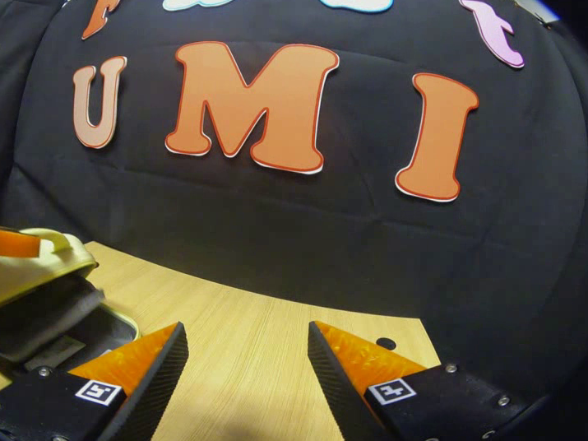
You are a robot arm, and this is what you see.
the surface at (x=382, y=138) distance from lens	19.4 inches
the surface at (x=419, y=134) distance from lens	18.8 inches
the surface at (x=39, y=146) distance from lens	24.1 inches
